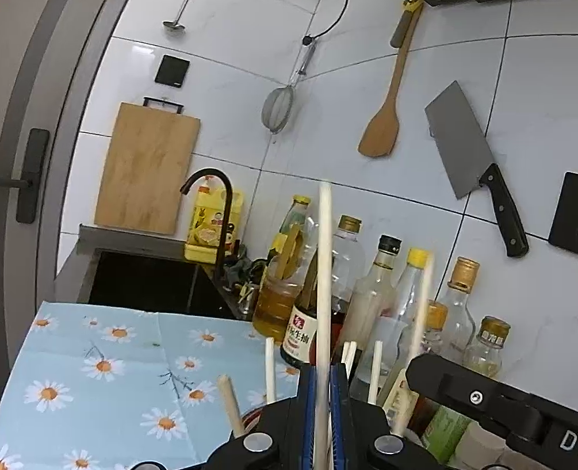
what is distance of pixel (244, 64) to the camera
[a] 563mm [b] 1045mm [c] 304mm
b
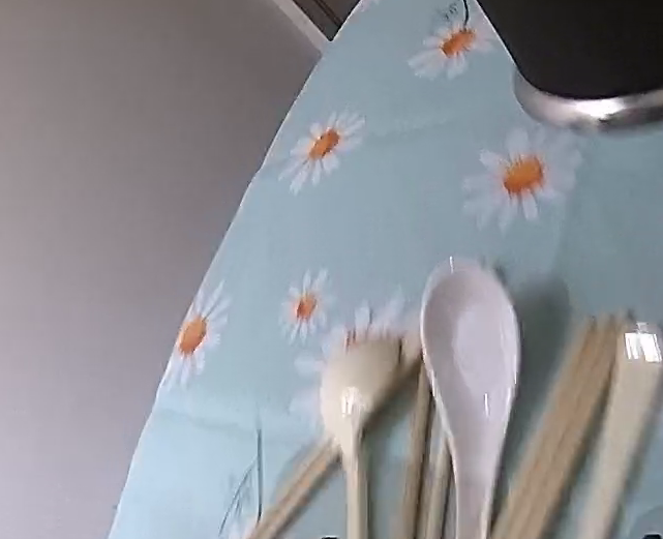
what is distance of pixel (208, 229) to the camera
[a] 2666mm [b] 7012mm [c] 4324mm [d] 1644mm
d
